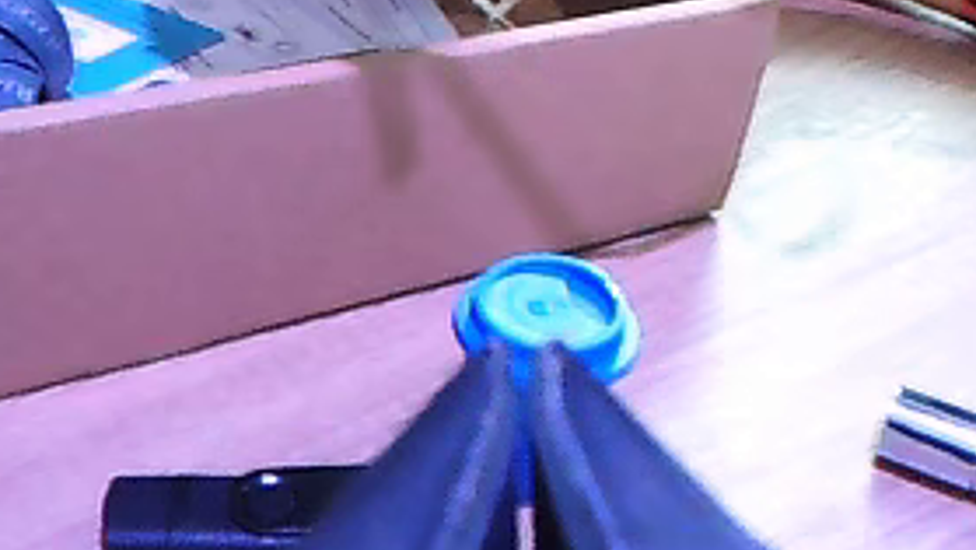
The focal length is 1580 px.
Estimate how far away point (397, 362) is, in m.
0.358
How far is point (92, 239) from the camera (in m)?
0.319
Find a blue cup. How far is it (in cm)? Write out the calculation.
Pixel: (547, 310)
Opposite edges: (463, 291), (637, 331)
Size in the image = sqrt((637 - 463)^2 + (331 - 291)^2) = 179 px
Physical size: about 3.5 cm
Depth = focal length * physical size / size in the image = 1580 * 3.5 / 179 = 30.9 cm
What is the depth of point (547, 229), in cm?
39.1
